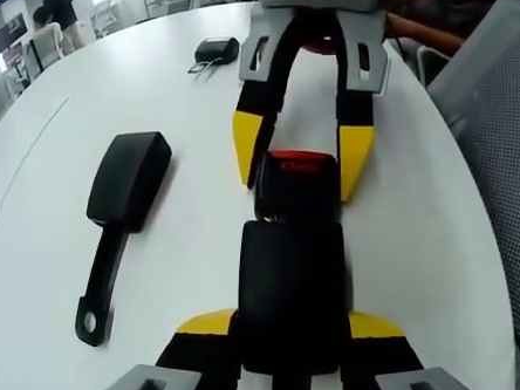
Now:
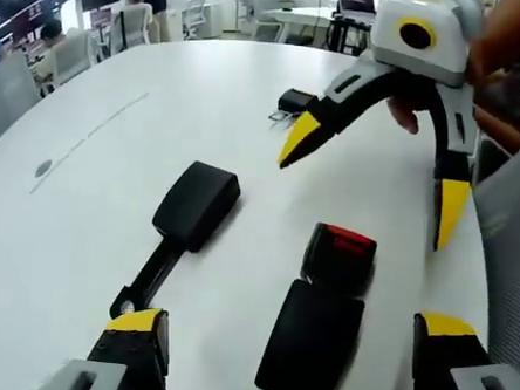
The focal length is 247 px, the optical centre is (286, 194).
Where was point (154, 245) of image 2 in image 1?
[97, 241]
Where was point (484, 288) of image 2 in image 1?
[472, 181]
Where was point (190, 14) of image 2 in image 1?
[99, 18]
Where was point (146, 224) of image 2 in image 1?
[84, 221]
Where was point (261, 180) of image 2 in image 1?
[193, 133]
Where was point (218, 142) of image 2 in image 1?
[141, 114]
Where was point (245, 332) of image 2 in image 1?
[217, 303]
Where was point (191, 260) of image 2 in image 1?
[136, 242]
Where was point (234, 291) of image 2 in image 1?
[191, 259]
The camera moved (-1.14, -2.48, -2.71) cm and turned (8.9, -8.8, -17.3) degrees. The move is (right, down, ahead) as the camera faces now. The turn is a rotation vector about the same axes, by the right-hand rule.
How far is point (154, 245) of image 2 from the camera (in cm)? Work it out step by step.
Same point in image 1: (97, 241)
Lens distortion: too large to triangulate
Depth by eye ~ 18.6 cm
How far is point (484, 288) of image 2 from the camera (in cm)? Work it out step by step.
Same point in image 1: (472, 181)
Lens distortion: too large to triangulate
Depth by eye ~ 16.6 cm
